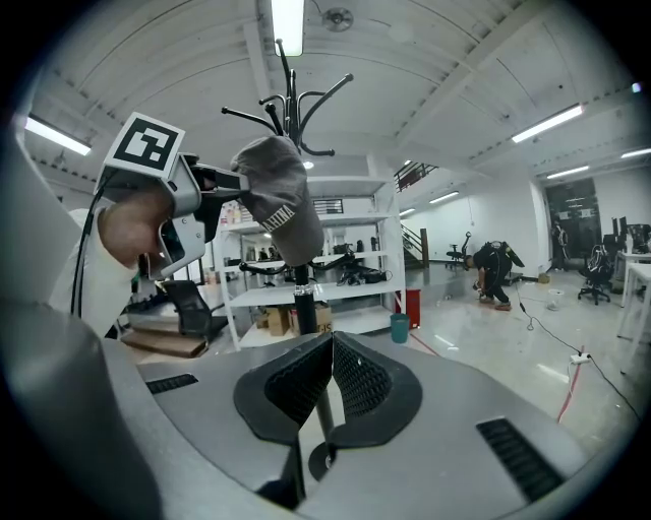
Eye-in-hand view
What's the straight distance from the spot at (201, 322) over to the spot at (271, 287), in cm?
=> 97.0 cm
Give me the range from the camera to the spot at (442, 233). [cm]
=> 409.8 cm
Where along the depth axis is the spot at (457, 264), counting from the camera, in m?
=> 3.887 m
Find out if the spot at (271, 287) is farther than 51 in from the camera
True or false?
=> true
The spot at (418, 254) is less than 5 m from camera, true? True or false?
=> true
